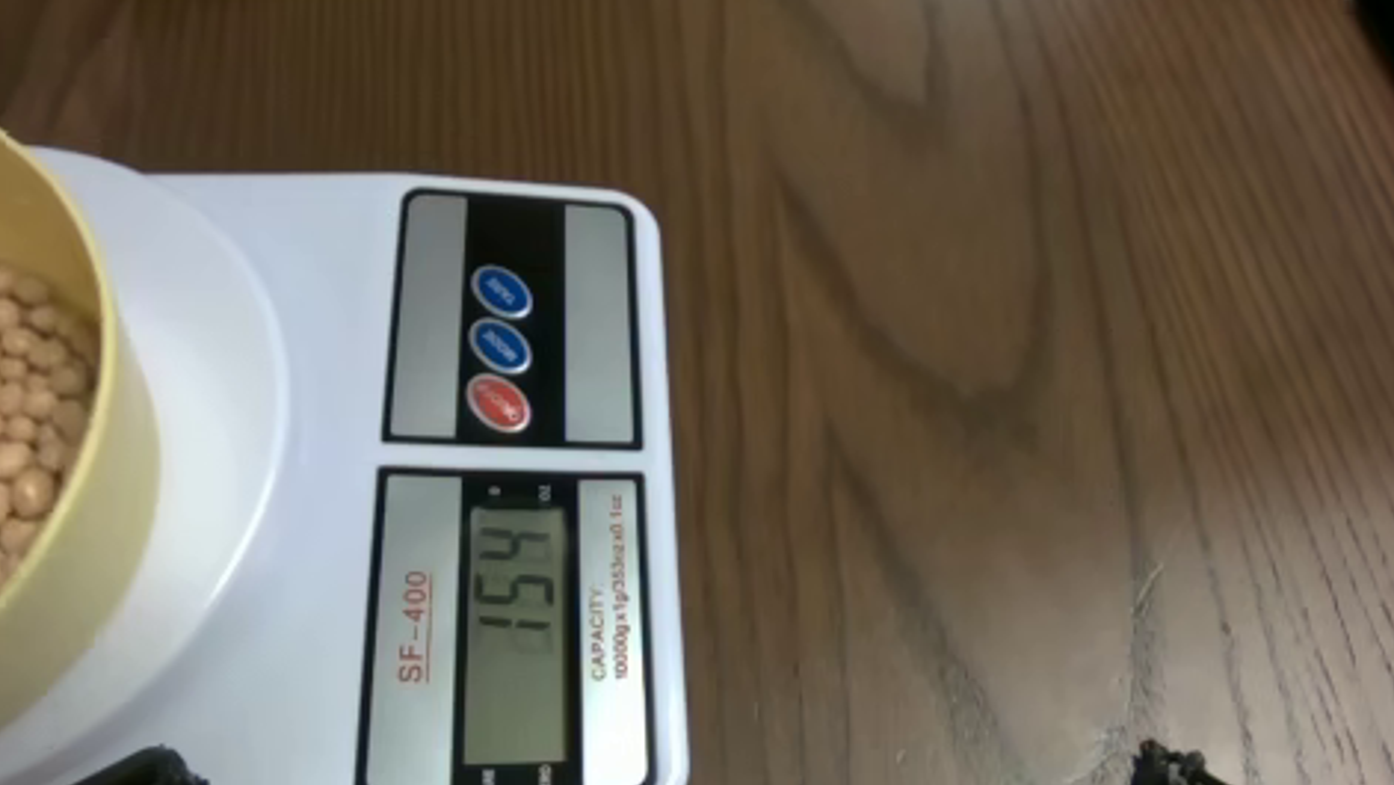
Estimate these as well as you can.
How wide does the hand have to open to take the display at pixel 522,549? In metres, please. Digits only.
0.019
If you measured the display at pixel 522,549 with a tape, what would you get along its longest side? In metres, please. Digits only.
0.051
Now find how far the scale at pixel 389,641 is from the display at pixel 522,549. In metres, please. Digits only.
0.032
